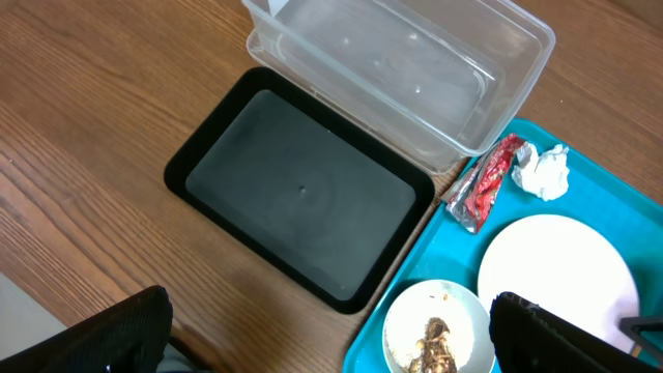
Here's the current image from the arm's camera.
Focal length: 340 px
<question>If the gripper must move toward the red wrapper, should it shift right or left in the camera image?</question>
<answer>right</answer>
<question>Should the operator aim the camera further left or right to push the red wrapper out of the frame sooner?</question>
<answer>left</answer>
<question>Turning the picture 90 degrees clockwise into portrait, which half would hold the bowl at pixel (436, 298), the top or bottom?</question>
<answer>bottom</answer>
